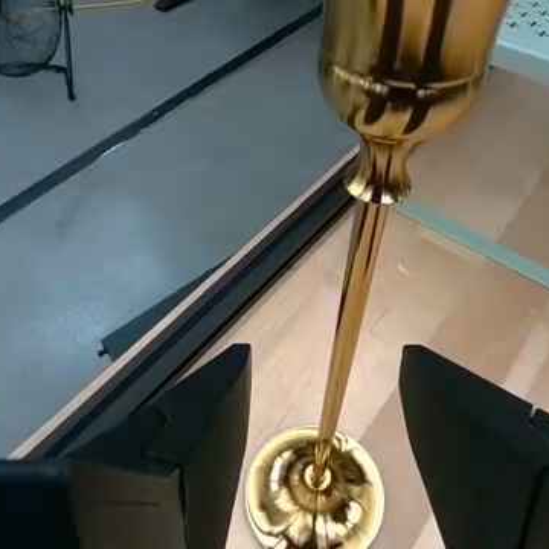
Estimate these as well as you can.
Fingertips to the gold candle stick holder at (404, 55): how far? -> ~2.7 in
